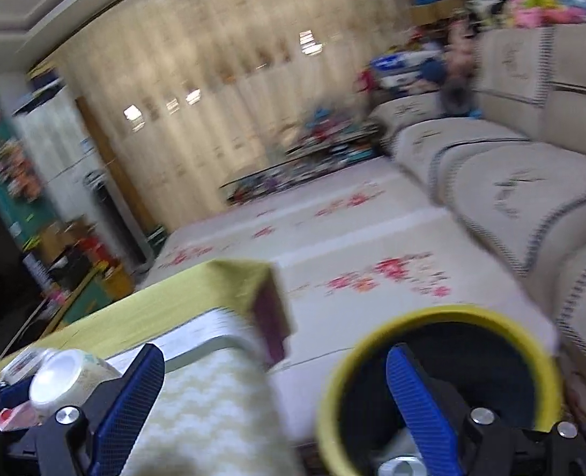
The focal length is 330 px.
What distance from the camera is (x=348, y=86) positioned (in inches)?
103.37

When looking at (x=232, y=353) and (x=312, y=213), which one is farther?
(x=312, y=213)

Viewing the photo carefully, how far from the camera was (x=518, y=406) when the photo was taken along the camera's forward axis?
0.257 m

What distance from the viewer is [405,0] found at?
2210 mm

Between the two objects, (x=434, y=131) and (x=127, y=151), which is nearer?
(x=434, y=131)

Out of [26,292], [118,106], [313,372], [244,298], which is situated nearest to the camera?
[244,298]

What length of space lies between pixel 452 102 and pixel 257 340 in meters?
1.950

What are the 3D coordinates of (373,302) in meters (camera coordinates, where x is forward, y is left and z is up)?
(1.134, -0.288, -0.226)

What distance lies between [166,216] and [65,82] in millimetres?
1754

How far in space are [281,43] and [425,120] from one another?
1.437 m

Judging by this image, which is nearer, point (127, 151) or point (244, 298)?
point (244, 298)

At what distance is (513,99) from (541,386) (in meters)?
1.693

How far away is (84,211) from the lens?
7.800 feet

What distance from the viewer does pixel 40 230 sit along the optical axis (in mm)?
1988

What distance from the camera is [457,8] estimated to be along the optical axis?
1.662 m

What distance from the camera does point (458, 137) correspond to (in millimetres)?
1392

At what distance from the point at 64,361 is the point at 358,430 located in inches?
12.20

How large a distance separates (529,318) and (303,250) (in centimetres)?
109.2

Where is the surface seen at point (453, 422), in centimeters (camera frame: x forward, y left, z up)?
(7.2, -4.5, -4.9)

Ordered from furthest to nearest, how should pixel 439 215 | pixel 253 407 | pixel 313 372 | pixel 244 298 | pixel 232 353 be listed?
pixel 439 215 > pixel 313 372 > pixel 244 298 > pixel 232 353 > pixel 253 407

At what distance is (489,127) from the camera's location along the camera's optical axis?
143.4 centimetres

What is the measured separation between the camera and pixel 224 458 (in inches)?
9.27

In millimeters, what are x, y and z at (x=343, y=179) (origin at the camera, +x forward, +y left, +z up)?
(2294, -361, 413)
